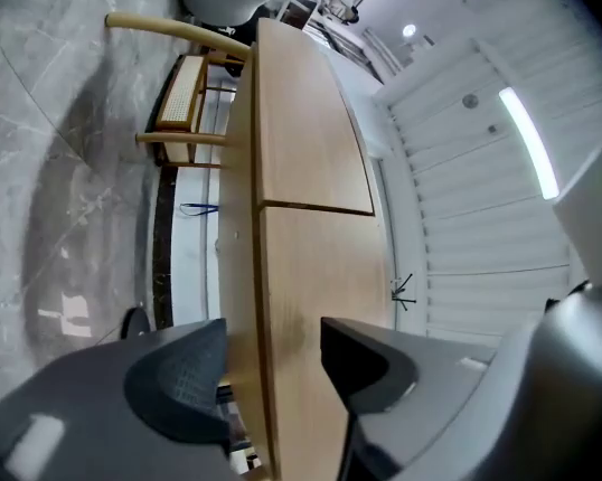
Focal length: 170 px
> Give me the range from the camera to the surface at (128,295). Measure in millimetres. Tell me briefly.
The depth is 409 mm.
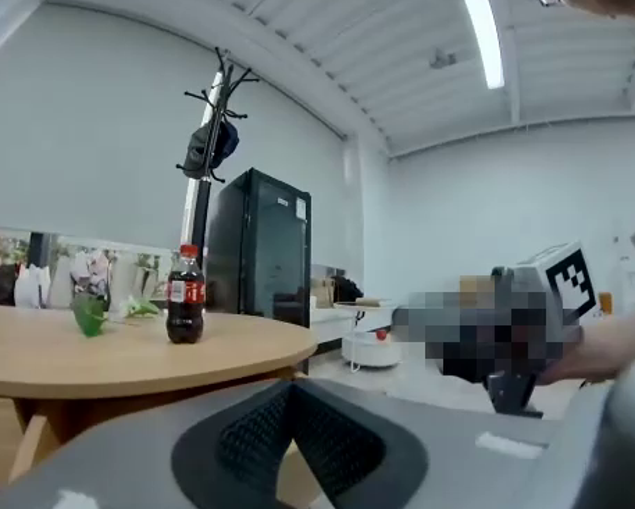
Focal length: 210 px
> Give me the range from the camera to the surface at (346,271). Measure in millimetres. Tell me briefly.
The depth is 2433 mm.
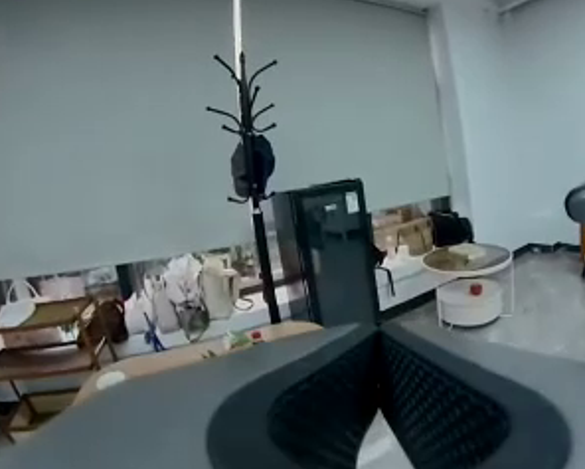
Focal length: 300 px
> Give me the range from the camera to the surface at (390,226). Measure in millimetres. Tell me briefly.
The depth is 2283 mm.
